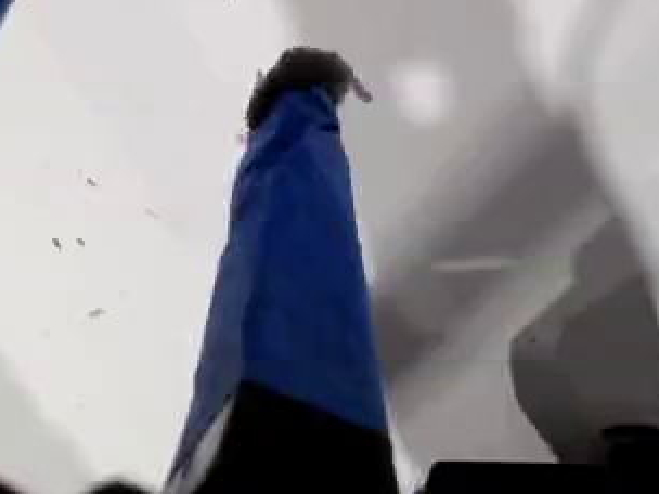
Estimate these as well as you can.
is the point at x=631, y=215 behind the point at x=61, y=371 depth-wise No.
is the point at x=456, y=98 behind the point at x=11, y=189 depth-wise No.
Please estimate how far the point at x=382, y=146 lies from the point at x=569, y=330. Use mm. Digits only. 67
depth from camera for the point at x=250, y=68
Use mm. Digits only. 274
